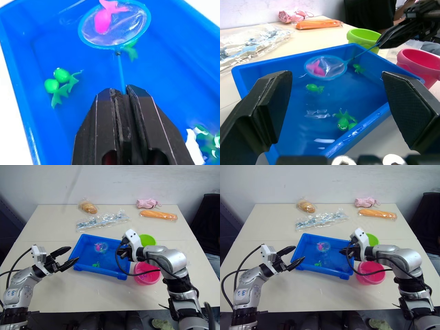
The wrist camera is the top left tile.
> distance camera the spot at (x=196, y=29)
I'd say 16.8 centimeters.
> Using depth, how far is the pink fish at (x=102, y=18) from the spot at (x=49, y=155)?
Just about 13.8 centimeters.
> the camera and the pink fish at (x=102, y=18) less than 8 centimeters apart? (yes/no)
no
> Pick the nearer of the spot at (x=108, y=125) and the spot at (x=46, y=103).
The spot at (x=108, y=125) is in front.
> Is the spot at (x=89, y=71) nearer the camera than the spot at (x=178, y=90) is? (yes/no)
no
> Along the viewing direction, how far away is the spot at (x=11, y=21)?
24.9 centimeters or so.
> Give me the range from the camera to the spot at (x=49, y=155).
14.9 centimeters.
